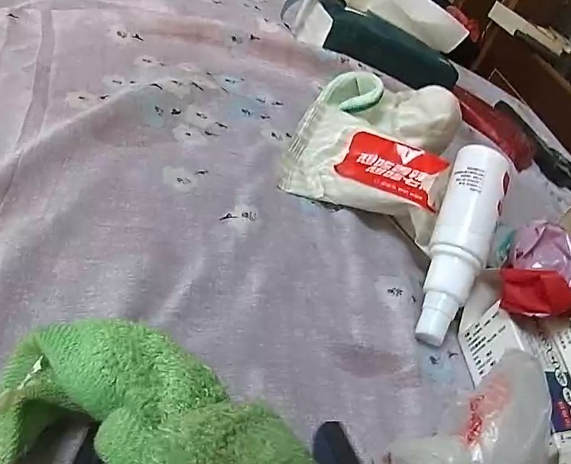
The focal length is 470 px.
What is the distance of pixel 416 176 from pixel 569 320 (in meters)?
0.110

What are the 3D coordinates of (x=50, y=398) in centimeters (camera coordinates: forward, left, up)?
(10.3, 6.0, -4.1)

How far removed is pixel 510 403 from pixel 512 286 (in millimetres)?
69

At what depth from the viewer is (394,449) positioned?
138mm

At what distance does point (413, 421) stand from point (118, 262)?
0.433 feet

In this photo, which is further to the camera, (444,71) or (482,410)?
(444,71)

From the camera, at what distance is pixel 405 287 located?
0.231m

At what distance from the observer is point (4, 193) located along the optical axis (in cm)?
16.7

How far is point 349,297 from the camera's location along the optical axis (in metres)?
0.208

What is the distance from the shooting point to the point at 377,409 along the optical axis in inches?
6.69

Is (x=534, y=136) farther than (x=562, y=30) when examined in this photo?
No

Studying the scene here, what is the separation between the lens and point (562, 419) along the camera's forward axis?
164 mm

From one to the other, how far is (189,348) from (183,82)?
196 millimetres

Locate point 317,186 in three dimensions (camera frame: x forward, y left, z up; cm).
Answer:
(25.2, -1.7, 2.4)

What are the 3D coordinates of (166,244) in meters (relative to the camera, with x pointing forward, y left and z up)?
(0.184, 0.048, -0.005)

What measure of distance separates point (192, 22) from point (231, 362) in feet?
0.952

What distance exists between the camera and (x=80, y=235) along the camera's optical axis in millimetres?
169

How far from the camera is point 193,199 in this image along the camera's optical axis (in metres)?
0.211

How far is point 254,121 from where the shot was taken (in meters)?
0.287

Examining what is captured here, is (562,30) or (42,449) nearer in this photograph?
(42,449)

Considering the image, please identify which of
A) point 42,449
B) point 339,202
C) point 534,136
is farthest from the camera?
point 534,136

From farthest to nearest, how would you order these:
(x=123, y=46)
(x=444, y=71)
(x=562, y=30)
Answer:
(x=562, y=30)
(x=444, y=71)
(x=123, y=46)

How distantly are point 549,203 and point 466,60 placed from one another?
3.207ft
